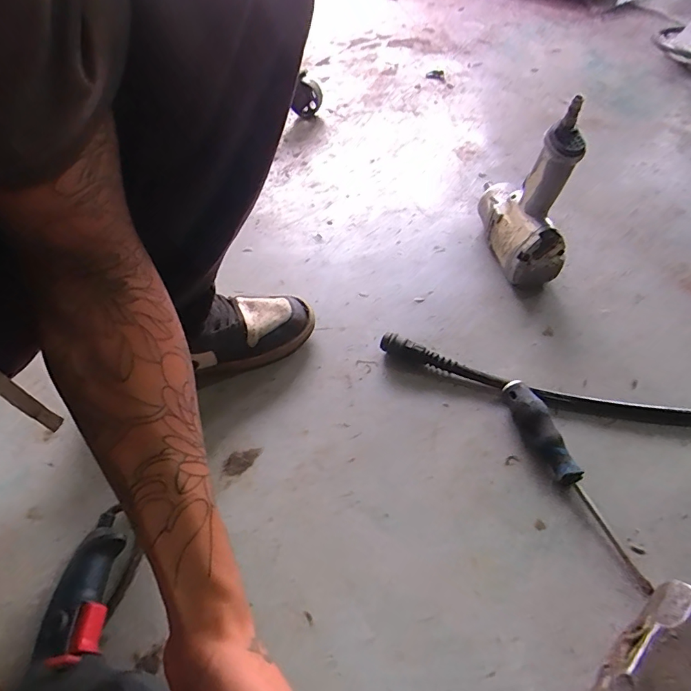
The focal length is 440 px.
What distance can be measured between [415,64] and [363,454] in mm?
1024

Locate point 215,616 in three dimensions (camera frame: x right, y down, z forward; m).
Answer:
(-0.075, 0.155, 0.254)

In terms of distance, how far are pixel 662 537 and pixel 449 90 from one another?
0.93 metres

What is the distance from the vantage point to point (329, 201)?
749mm

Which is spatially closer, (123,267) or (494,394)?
(123,267)

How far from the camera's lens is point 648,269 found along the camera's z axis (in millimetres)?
614

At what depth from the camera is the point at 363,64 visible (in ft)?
3.59

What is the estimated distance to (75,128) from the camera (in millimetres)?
180

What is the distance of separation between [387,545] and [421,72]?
106.6 centimetres

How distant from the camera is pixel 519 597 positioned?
377mm

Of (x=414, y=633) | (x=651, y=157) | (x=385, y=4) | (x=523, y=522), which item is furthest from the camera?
(x=385, y=4)

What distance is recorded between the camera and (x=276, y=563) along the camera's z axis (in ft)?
1.35

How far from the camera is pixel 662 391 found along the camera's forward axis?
0.48 m

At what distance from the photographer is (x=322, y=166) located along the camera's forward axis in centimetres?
84.7

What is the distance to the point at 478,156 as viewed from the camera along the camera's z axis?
81.0 centimetres

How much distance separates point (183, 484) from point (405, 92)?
3.217ft

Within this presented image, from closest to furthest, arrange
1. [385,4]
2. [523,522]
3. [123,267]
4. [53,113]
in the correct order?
[53,113] < [123,267] < [523,522] < [385,4]

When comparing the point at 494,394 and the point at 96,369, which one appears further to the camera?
the point at 494,394

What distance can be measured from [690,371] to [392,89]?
82.9 cm

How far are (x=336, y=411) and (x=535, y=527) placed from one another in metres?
0.23

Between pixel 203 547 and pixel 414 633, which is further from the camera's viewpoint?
pixel 414 633

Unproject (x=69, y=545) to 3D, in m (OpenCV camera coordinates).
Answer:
(-0.273, 0.198, 0.439)

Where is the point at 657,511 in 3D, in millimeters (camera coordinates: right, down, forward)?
(290, 154, 411)
